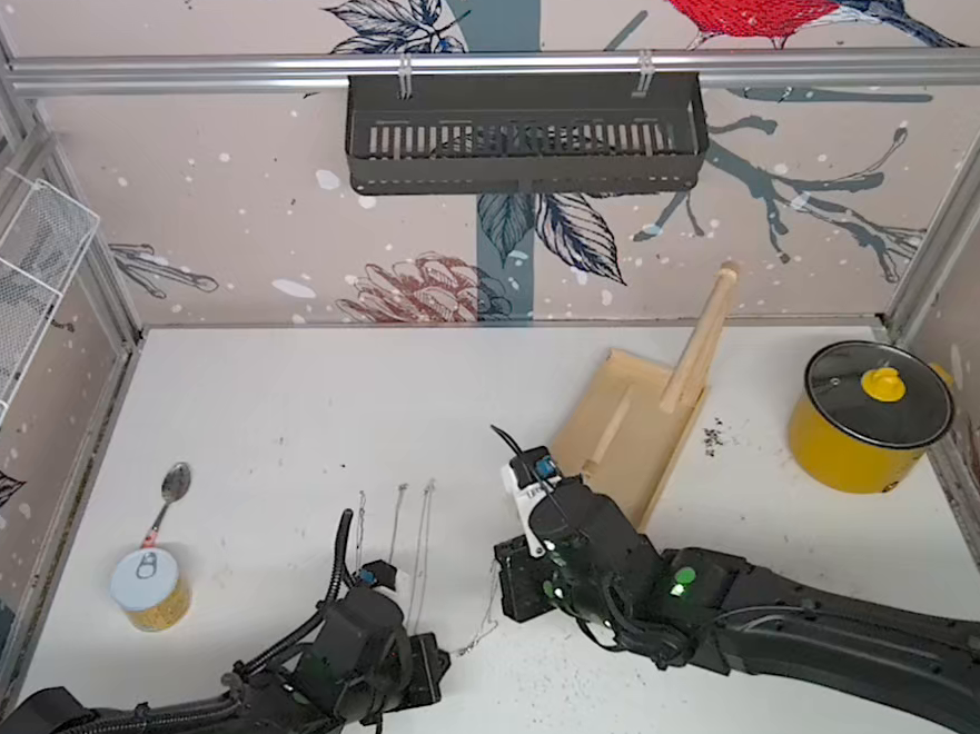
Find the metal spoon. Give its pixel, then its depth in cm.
(176, 480), 104.0 cm
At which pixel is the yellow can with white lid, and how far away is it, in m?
(146, 584), 0.907 m
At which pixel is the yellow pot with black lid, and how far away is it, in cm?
(868, 412), 97.1 cm
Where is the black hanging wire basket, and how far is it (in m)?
(449, 131), 0.952 m
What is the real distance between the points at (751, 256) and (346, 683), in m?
0.857
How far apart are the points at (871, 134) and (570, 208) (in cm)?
39.2
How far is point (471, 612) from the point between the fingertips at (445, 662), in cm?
7.0
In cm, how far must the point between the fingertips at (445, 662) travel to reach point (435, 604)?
8.3
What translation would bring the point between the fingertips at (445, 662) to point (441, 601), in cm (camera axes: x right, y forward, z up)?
-0.7, 6.6, 5.0
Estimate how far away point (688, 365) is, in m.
0.855
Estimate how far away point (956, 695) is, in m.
0.461
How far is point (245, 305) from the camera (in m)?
1.247
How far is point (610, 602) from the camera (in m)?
0.605
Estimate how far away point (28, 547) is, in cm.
103.2
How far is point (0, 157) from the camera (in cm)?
96.2
